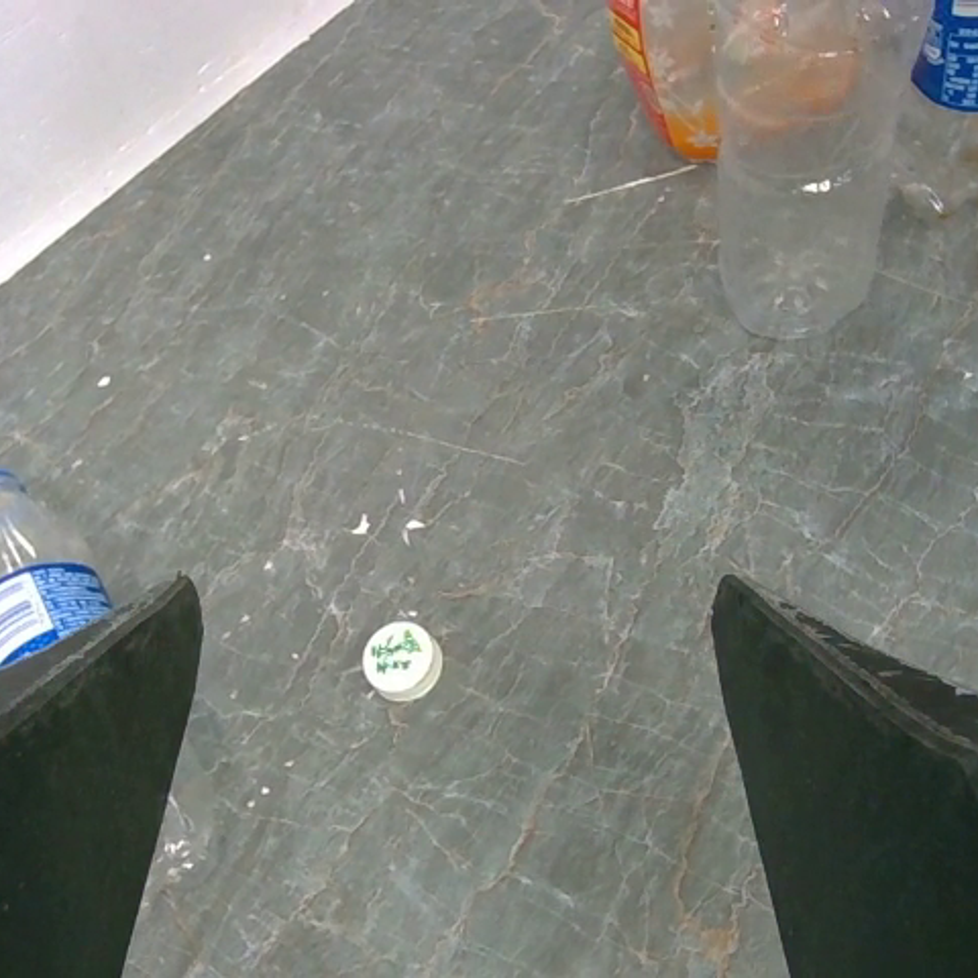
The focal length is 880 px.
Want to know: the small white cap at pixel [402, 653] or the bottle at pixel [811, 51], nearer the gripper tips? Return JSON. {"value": "small white cap"}
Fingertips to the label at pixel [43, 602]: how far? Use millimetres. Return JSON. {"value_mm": 265}
